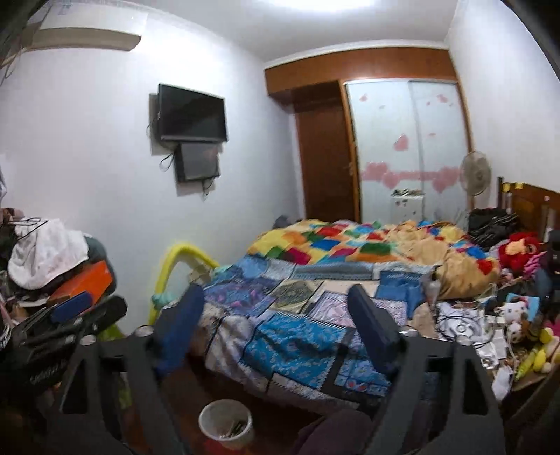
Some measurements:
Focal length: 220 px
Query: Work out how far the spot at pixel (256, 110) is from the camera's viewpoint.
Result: About 2.28 m.
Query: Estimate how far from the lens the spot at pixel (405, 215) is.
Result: About 1.86 m.
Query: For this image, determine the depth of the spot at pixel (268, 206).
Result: About 2.60 m.
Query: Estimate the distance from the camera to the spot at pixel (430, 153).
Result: About 1.84 m.
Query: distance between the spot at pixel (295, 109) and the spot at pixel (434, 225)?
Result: About 2.70 m.
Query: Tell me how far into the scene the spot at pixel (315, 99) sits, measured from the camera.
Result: About 2.73 m.
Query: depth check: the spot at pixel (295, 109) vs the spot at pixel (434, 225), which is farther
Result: The spot at pixel (295, 109).
